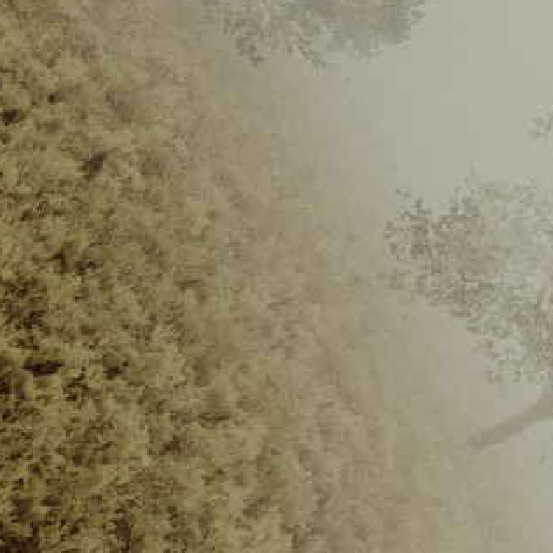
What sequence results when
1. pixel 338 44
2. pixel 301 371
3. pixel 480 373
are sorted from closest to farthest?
1. pixel 301 371
2. pixel 338 44
3. pixel 480 373

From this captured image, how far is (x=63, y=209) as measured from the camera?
568cm

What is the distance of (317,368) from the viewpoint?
9.42 metres

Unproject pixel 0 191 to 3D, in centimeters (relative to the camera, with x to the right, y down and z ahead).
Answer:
(-282, -87, 534)

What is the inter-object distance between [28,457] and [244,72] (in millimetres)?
13215

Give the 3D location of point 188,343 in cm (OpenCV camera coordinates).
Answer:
(-104, 77, 636)

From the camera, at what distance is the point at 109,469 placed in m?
3.93

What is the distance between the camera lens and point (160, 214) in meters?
6.96

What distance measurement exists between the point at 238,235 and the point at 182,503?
5.44m

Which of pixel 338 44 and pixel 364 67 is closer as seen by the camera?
pixel 338 44

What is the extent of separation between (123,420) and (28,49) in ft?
14.8

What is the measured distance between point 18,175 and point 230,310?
362 cm

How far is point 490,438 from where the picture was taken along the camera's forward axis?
1546 cm

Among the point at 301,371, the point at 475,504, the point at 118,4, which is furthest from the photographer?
the point at 475,504

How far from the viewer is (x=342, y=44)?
63.8 feet

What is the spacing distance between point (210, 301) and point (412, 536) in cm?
430

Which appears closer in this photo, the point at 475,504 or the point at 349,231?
the point at 475,504

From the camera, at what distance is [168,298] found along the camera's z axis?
6.13 meters

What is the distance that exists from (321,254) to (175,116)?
17.1 feet

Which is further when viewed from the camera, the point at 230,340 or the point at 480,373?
the point at 480,373

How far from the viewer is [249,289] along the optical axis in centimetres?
820

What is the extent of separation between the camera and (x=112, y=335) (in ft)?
17.3
